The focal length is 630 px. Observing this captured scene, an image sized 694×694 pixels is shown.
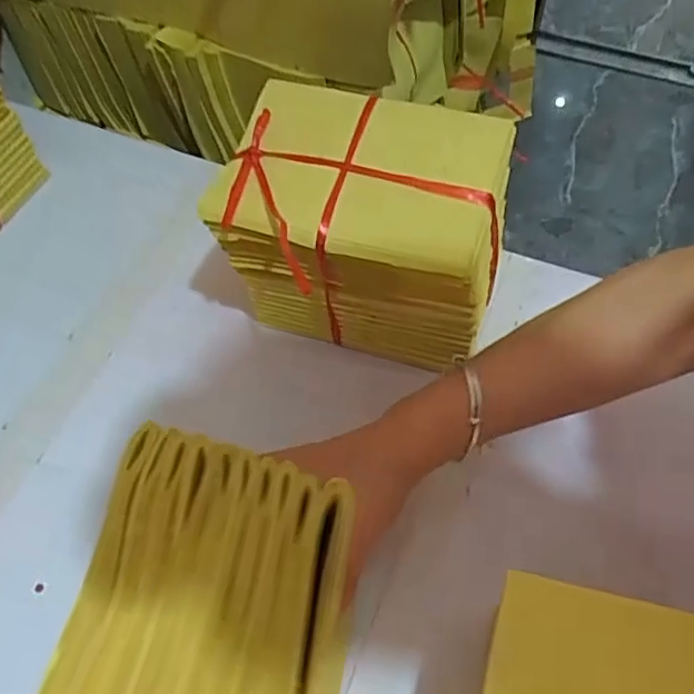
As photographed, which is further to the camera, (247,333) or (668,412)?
(247,333)

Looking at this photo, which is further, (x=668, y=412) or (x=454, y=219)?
(x=668, y=412)

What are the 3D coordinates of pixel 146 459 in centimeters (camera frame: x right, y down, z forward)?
(-7.7, 4.3, 24.3)

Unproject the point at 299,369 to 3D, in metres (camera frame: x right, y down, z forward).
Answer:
(-0.035, 0.017, 0.463)

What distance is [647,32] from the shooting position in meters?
2.422

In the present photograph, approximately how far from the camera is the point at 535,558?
0.414 m

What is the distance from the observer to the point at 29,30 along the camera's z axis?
729 millimetres

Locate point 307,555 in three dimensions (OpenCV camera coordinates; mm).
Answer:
(-14, 76, 230)

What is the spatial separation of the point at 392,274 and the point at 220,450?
0.158 metres

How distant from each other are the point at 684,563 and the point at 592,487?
71 millimetres

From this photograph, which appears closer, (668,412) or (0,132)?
(668,412)

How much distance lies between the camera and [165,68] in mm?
648

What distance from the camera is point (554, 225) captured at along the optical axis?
5.786ft

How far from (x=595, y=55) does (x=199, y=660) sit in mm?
2534

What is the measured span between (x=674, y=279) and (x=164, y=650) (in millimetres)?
284

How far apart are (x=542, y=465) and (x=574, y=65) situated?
7.434 ft

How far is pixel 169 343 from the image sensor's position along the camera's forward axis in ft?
1.544

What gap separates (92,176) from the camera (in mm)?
574

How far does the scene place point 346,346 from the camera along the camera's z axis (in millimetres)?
465

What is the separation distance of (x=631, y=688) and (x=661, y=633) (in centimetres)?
2.6

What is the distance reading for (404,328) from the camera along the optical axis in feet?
1.381

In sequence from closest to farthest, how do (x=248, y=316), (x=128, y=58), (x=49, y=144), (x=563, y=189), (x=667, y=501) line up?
(x=667, y=501), (x=248, y=316), (x=49, y=144), (x=128, y=58), (x=563, y=189)

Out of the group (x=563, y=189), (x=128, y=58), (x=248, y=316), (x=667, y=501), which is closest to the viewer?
(x=667, y=501)
